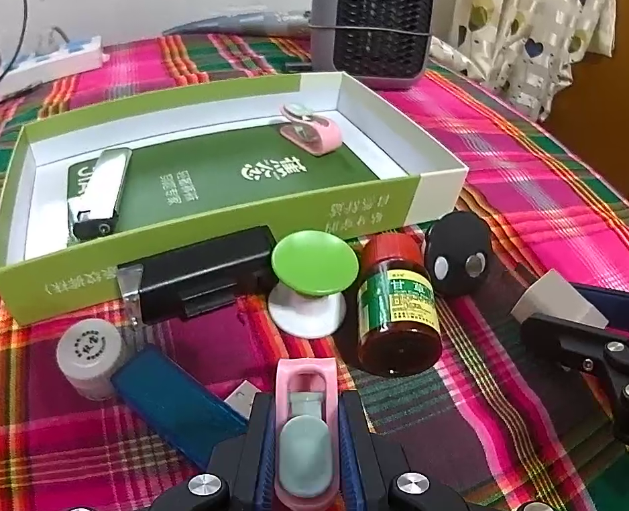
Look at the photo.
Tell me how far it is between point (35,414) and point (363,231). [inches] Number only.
6.9
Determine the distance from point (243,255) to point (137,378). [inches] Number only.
2.5
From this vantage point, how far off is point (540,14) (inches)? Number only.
28.4
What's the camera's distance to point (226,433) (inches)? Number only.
4.7
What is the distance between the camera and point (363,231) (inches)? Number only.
8.4
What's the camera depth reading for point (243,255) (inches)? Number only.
6.4
